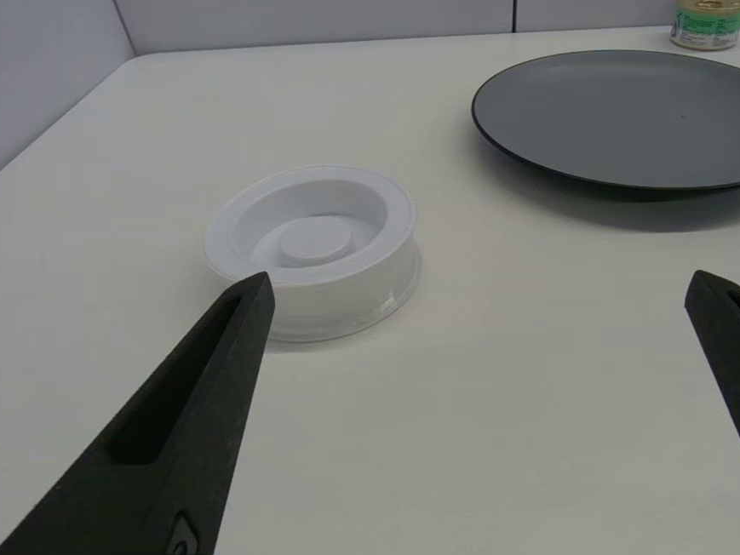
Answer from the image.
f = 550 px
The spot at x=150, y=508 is 12cm above the work surface.
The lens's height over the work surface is 18cm.
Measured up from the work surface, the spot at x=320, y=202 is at 2cm.
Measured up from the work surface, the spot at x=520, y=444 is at 0cm.
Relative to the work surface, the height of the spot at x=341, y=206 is 2cm.
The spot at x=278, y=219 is 2cm above the work surface.
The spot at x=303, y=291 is 3cm above the work surface.
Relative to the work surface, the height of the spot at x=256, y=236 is 2cm.
